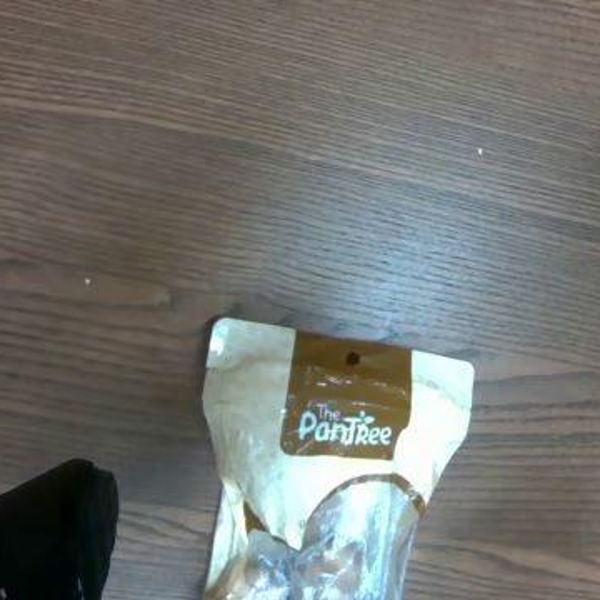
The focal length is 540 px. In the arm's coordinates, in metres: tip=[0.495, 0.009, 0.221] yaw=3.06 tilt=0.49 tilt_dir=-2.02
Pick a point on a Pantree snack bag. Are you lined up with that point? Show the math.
Pantree snack bag: at (337, 414)
Going straight down, the gripper lands at: (295, 361)
Offset right in the picture ≈ 0.021 m
Offset up in the picture ≈ -0.027 m
Picture right, in the arm's axes = (cos(yaw), sin(yaw)) = (cos(3.06), sin(3.06)) = (-0.997, 0.082)
Picture up, in the arm's axes = (-sin(yaw), cos(yaw)) = (-0.082, -0.997)
Move = offset right · picture right + offset up · picture up = 0.021 · (-0.997, 0.082) + (-0.027) · (-0.082, -0.997) = (-0.019, 0.029) m
Goal = tip + move = (0.495, 0.009) + (-0.019, 0.029) = (0.476, 0.038) m
Length of the move = √((-0.019)² + 0.029²) = 0.035 m
Lined up (within 0.02 m)? 0.035 ≥ 0.02, so no
